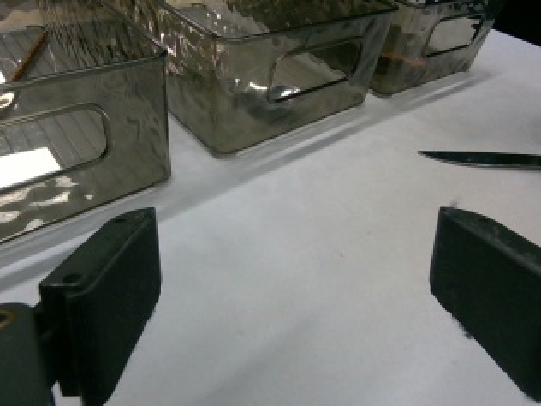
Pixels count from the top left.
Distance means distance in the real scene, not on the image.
Prompt: distance from the spot at (362, 185) to the spot at (461, 235)?
Response: Estimated: 0.155 m.

Prompt: distance from the spot at (420, 52) to the spot at (196, 393)?
Response: Estimated: 0.308 m.

Prompt: distance from the spot at (24, 55) to the spot at (478, 110)?
Response: Estimated: 0.387 m.

Prompt: Estimate how far from the lens the spot at (168, 53) is.
Response: It's 0.233 m away.

Prompt: The spot at (461, 235) or the spot at (196, 393): which one is nearer the camera?
Response: The spot at (461, 235), I think.

Prompt: Find the depth of the spot at (24, 55).
Response: 0.292 m.

